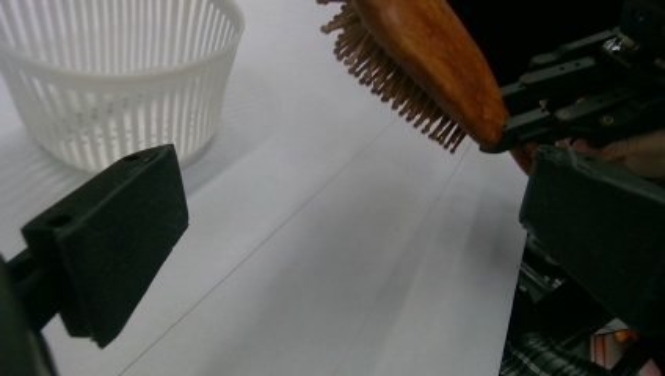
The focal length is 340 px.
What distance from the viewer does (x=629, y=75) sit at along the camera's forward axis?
0.685 feet

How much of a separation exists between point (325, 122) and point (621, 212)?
30.6 centimetres

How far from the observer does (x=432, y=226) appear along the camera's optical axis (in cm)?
33.0

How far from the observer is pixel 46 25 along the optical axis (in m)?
0.23

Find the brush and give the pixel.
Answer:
[427, 66]

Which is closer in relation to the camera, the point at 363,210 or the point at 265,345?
the point at 265,345

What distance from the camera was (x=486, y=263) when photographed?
1.088 ft

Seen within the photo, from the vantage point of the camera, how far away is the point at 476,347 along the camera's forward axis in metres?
0.27

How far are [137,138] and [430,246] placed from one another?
248 mm

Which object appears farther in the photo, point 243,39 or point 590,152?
point 243,39

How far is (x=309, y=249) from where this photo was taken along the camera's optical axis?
0.846 feet

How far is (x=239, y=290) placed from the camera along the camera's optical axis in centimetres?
21.9

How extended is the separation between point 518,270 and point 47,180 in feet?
1.32

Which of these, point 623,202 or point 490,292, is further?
point 490,292

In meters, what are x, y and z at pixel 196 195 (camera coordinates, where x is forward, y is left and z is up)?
(0.245, 0.098, -0.005)

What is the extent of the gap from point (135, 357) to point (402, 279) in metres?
0.19

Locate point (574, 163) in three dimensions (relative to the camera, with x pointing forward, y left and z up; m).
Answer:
(0.073, -0.052, 0.005)

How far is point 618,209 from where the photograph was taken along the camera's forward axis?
2.47 inches
